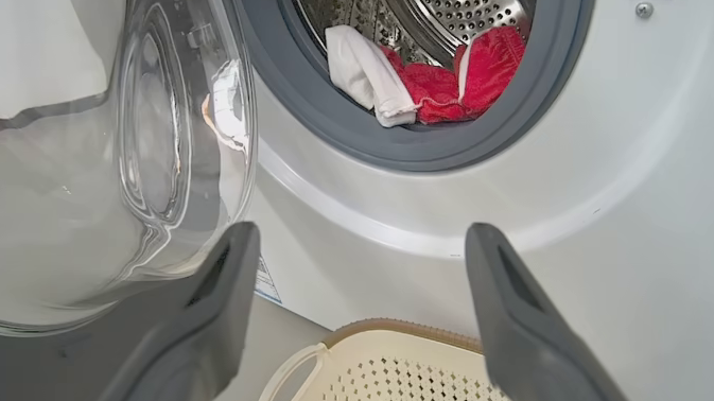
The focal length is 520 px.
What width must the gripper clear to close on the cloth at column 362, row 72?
It's about 53 mm across.
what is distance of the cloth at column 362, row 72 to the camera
525 mm, roughly.
